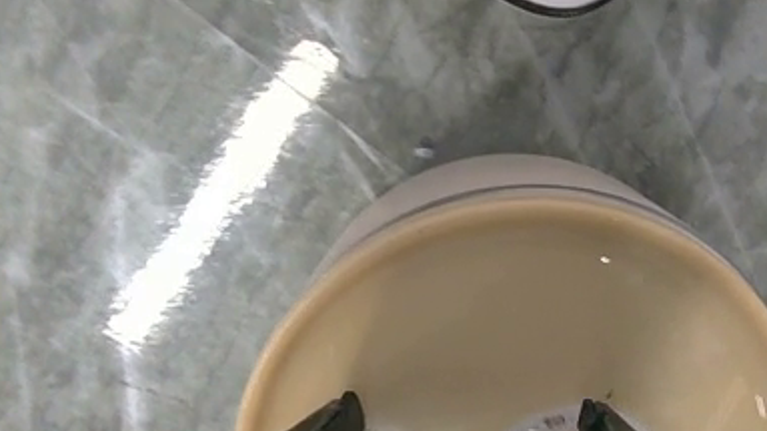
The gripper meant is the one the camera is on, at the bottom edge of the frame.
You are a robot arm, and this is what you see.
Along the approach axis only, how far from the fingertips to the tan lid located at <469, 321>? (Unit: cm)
1 centimetre
